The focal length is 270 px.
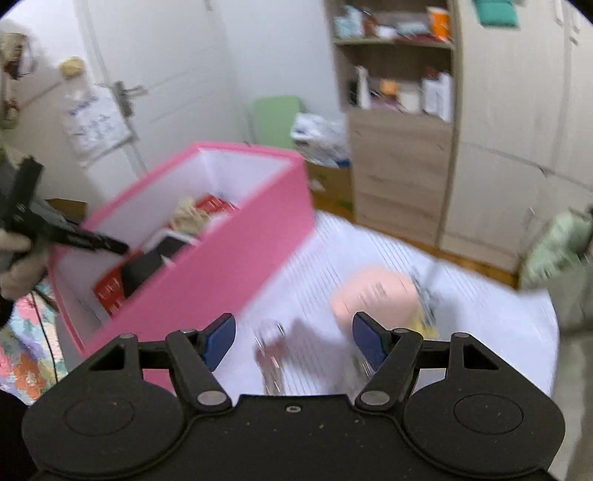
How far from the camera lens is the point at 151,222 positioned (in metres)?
0.361

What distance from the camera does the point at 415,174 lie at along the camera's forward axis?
1.003 m

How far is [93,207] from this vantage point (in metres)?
1.033

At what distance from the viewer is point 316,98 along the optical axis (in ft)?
4.386

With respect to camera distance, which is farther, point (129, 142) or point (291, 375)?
point (129, 142)

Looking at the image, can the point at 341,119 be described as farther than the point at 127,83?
Yes

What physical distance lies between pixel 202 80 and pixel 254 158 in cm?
138.0

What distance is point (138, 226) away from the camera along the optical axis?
13.53 inches

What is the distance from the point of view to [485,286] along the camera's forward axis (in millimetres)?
251

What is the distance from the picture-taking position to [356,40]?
0.763 metres

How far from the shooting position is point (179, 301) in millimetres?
203

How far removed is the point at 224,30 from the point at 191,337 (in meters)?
1.833

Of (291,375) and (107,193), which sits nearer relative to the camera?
(291,375)

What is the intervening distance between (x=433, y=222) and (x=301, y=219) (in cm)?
100.7

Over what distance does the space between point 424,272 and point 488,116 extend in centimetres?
77.8

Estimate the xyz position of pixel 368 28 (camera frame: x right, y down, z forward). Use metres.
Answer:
(0.287, -0.871, 0.748)

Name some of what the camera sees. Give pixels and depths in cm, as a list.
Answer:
- tall wooden cupboard (400, 174): 104.6 cm

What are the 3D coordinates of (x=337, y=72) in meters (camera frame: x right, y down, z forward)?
(0.176, -0.729, 0.900)
